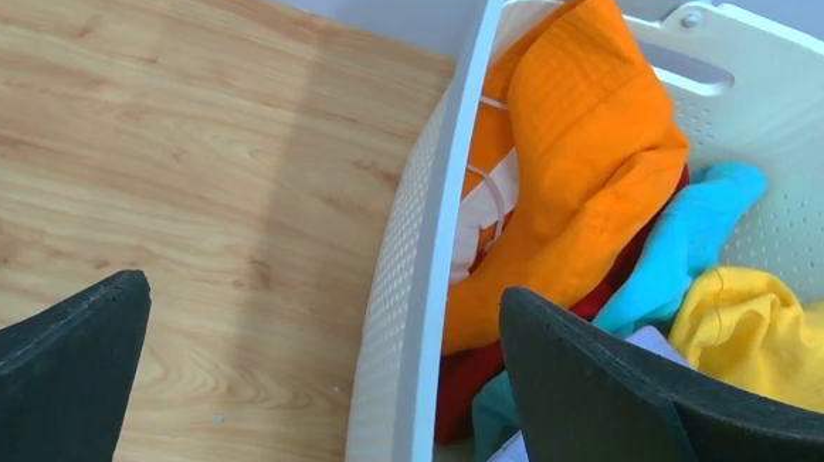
how far ahead along the gripper direction is the white perforated basket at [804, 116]

22.4cm.

Is the white perforated basket leftward or rightward of the gripper?

Right.

How far do the fingertips need to slide left or right to match up with the yellow hat at [821, 355]?

25.0cm to the right.

Is the yellow hat at [821, 355] beyond where the jaws end up after a 4cm advance along their pointing direction? (yes/no)

Yes.

